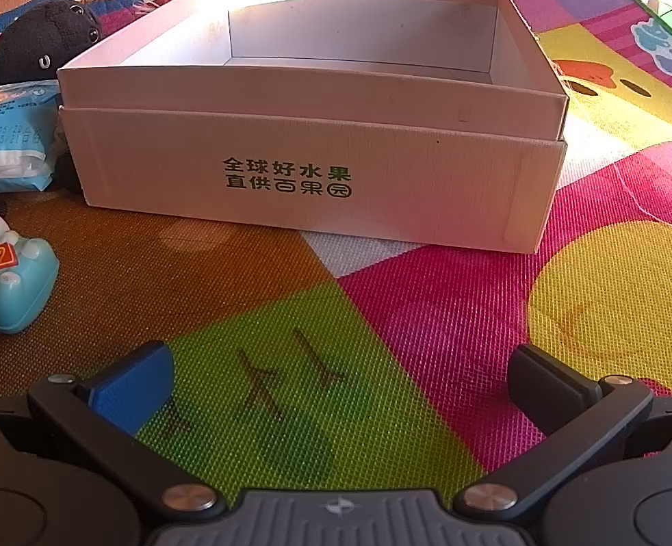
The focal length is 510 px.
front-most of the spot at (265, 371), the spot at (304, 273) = the spot at (265, 371)
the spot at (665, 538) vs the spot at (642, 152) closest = the spot at (665, 538)
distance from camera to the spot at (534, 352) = 12.3 cm
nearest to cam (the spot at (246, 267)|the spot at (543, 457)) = the spot at (543, 457)
